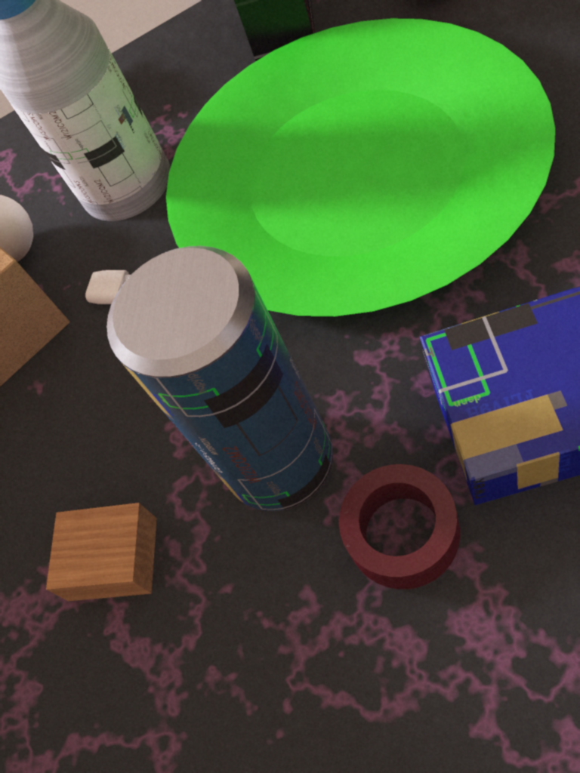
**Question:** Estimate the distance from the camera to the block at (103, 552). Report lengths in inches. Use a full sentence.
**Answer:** Looking through the camera, the block at (103, 552) is about 14.2 inches away.

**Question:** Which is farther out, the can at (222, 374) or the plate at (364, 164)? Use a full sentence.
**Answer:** Comparing the plate at (364, 164) and the can at (222, 374), the more distant object is the plate.

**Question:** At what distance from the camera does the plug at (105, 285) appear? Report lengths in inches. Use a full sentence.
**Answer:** Measured from the camera, the plug at (105, 285) is 17.9 inches away.

